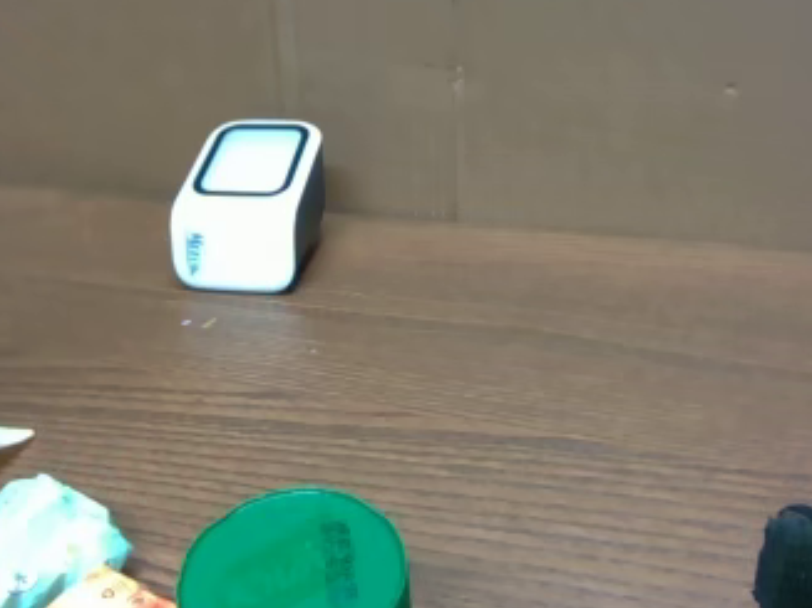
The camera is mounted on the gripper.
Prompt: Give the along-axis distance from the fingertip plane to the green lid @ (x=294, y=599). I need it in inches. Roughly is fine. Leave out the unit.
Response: 3

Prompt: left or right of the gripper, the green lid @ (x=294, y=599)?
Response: left

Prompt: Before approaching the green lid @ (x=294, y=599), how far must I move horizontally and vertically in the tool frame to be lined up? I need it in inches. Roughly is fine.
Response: left by 1, then down by 4

